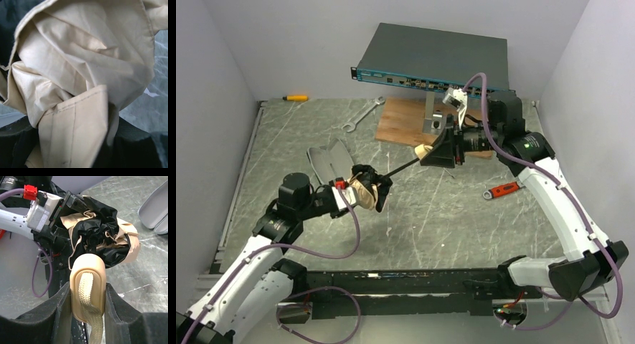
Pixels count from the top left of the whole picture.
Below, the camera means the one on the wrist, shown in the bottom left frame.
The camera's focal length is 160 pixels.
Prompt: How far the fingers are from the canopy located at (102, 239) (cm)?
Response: Approx. 14.2 centimetres.

